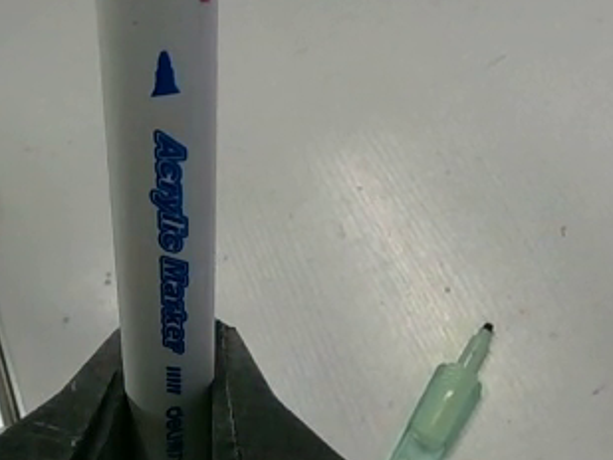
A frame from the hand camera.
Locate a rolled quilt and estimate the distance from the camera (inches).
I don't see a rolled quilt.

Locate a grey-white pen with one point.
x=159, y=153

